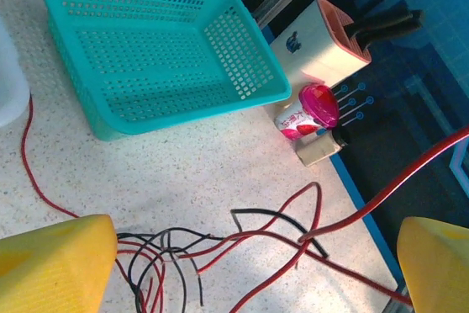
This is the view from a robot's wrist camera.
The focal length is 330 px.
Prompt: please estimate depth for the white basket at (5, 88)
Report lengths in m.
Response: About 0.28 meters from the camera.

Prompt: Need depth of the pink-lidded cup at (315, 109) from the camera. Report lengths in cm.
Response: Somewhere near 61 centimeters.

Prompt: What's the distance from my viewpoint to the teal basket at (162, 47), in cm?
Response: It's about 57 centimeters away.

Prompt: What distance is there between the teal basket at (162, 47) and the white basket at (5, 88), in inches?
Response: That's roughly 12 inches.

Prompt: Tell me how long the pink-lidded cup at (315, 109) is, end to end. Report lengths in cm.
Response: 13 centimeters or so.

